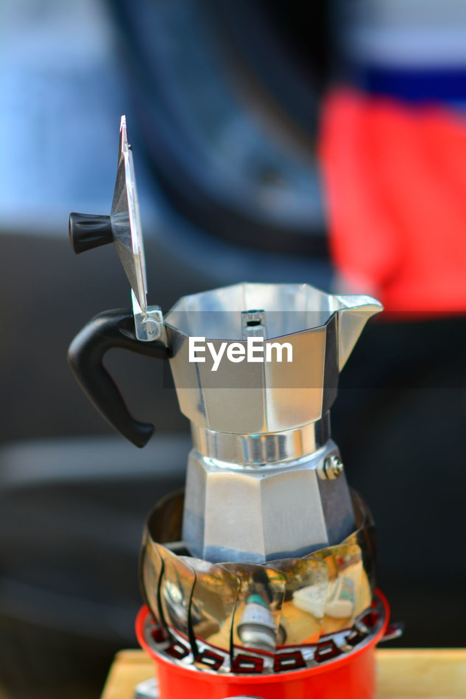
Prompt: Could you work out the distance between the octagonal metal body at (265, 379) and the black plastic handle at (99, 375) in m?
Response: 0.085 metres

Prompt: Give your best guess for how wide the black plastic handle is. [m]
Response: 0.047 metres

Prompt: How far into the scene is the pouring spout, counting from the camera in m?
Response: 0.556 metres

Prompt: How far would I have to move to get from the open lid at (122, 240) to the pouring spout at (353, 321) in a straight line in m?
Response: 0.123 metres

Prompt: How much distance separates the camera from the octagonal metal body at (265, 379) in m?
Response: 0.525 metres

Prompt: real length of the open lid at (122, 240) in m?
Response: 0.106 metres

